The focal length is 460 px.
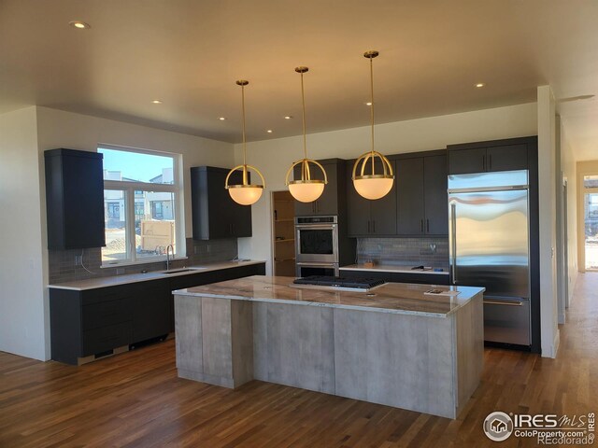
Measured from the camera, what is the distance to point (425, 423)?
11.0 feet

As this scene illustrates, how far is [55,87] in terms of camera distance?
173 inches

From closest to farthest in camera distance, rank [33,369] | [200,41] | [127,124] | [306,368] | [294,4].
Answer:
[294,4] < [200,41] < [306,368] < [33,369] < [127,124]

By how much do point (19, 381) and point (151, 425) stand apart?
198cm

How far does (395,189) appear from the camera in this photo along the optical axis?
6.14 metres

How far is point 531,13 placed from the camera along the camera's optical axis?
3012mm

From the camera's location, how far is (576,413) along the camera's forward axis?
3.49m

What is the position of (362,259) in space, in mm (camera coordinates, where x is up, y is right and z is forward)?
(-535, 938, 6777)

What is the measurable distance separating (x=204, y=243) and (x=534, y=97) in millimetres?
4998

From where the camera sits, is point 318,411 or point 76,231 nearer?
point 318,411

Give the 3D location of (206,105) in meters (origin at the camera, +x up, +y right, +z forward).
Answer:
(1.36, -1.06, 5.23)

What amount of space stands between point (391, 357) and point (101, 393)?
2669 millimetres

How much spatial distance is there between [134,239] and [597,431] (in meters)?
5.45

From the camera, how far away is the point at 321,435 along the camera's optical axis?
3240 mm

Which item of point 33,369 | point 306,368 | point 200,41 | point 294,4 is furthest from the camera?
point 33,369

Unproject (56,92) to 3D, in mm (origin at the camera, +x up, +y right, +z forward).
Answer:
(1320, -2438, 4582)

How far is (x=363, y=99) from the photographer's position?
5109mm

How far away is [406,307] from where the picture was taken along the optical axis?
10.9ft

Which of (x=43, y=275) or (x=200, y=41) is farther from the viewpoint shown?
(x=43, y=275)

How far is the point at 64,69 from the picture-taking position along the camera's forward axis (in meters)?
3.89

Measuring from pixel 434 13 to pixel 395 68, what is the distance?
1.08m

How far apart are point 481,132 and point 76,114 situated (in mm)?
5005

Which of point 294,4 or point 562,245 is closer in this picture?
point 294,4
